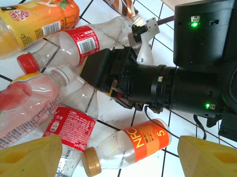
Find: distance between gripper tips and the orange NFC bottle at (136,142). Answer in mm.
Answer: The orange NFC bottle at (136,142) is 148 mm away.
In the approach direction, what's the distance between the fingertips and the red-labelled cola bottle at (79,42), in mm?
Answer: Around 179 mm forward.
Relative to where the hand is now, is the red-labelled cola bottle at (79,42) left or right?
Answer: I'd say left.
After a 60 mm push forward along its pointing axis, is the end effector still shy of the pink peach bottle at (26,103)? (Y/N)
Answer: Y
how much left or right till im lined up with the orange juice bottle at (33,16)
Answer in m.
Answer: Just about 0.130 m to the left.
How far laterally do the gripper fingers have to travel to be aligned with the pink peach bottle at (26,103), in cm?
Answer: My estimate is 10.9 cm to the left.
